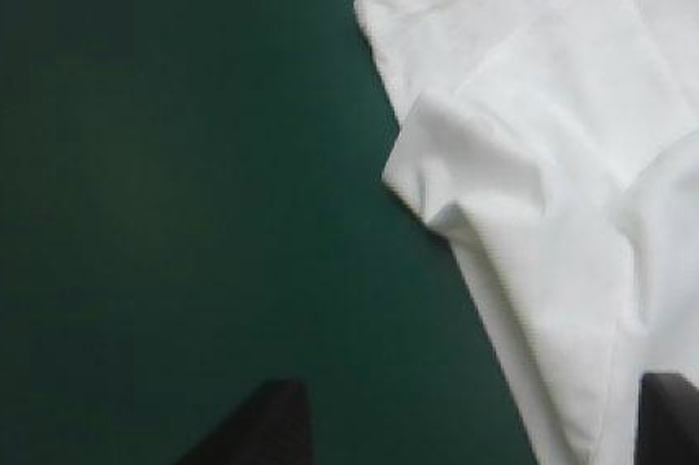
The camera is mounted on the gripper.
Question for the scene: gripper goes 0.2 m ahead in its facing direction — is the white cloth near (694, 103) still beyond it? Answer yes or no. yes
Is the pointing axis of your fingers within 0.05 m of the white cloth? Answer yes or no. no
